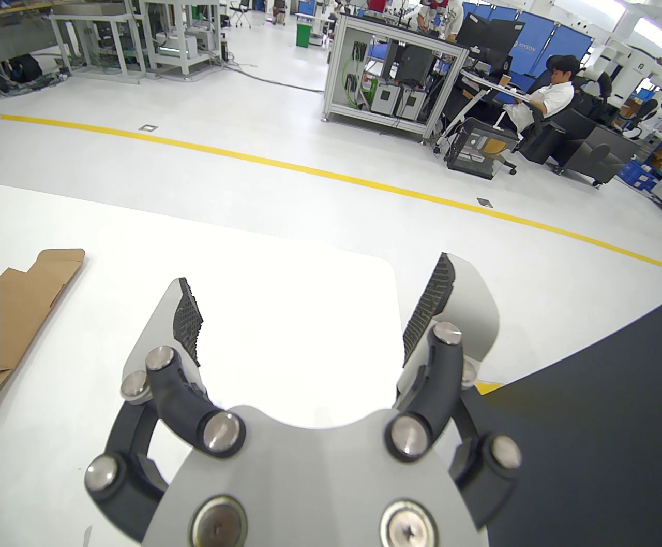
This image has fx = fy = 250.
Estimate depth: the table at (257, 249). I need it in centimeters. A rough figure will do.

Approx. 43 cm.

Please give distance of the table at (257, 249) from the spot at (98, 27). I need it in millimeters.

Approx. 4678 mm.

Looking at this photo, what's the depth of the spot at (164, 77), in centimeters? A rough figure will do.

Approx. 287 cm.

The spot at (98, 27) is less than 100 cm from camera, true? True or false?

False.

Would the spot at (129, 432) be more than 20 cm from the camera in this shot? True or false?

False.

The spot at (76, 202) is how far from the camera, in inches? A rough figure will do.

Approx. 17 in.

